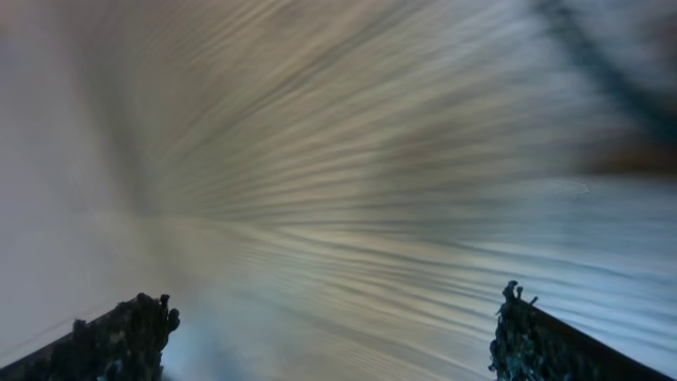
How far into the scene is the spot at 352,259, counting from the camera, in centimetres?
20.0
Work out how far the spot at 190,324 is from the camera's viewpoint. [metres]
0.477
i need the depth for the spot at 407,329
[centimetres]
19.1
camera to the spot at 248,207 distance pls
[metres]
0.255
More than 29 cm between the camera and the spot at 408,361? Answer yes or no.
no
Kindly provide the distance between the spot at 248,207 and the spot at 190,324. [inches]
12.3
